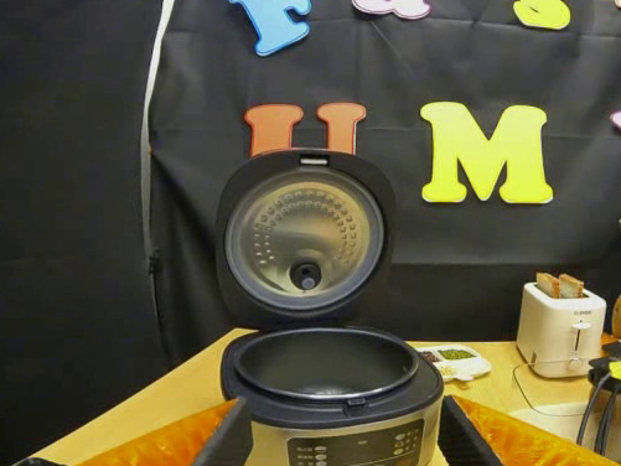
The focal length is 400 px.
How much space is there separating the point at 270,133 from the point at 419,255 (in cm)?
49.4

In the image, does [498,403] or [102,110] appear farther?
[102,110]

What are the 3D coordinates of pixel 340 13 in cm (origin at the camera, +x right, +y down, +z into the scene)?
(6.0, -66.8, 90.6)

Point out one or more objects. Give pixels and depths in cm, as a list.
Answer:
- open rice cooker (331, 409): 30.1 cm

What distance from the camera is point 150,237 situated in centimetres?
100.4

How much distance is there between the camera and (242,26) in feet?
3.146

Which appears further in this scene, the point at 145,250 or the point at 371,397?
the point at 145,250

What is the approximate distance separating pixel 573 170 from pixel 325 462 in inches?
35.67

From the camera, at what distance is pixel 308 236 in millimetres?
477

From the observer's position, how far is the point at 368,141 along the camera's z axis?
0.904 metres

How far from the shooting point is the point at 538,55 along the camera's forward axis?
0.793m

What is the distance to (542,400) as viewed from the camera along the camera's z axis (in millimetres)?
452

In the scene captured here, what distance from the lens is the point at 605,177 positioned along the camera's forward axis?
0.772 metres

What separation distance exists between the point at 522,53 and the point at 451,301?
2.429ft

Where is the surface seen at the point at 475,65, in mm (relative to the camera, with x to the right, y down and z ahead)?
(398, -480, 841)

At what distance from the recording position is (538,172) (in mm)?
821

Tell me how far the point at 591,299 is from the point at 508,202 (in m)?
0.388

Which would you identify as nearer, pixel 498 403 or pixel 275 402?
pixel 275 402
